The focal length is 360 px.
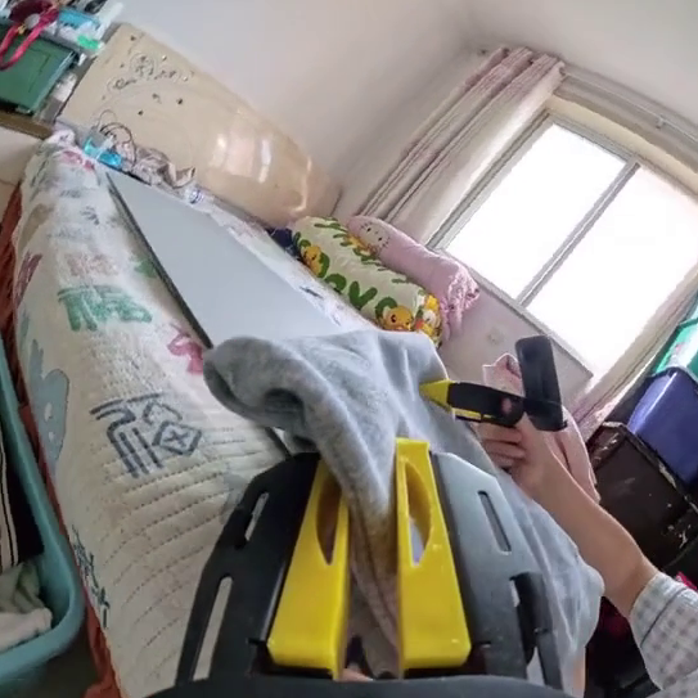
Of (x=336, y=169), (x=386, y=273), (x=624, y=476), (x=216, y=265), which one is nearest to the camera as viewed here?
(x=216, y=265)

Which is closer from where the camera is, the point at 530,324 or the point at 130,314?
the point at 130,314

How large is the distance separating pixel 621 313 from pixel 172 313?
12.962ft

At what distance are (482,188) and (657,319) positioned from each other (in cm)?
256.5

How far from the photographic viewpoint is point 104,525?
0.965ft

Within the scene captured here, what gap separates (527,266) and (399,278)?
1741 millimetres

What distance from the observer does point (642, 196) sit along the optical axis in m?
3.194

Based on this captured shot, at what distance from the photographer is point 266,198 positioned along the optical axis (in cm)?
403.6

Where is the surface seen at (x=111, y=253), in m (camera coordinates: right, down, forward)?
(-0.585, -0.263, 0.796)

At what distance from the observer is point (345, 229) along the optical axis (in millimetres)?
3629

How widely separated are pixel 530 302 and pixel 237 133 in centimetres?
353.4

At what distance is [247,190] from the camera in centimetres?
380.6

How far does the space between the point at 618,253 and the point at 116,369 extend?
4.382 metres

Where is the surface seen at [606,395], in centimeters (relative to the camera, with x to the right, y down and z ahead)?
(219.6, 29.1, 260.8)

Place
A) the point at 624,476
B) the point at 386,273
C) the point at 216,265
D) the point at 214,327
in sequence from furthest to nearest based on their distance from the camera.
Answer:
the point at 386,273 → the point at 624,476 → the point at 216,265 → the point at 214,327

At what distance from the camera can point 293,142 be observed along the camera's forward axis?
3909mm

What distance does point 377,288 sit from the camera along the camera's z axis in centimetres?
297.2

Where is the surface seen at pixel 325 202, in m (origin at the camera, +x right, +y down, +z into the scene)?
(-0.312, -1.928, 4.638)

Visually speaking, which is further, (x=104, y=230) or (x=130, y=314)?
(x=104, y=230)

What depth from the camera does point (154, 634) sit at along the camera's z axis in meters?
0.224

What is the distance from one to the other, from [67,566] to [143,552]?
34.2 cm

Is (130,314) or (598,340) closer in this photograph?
(130,314)

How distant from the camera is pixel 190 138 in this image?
3.065 metres
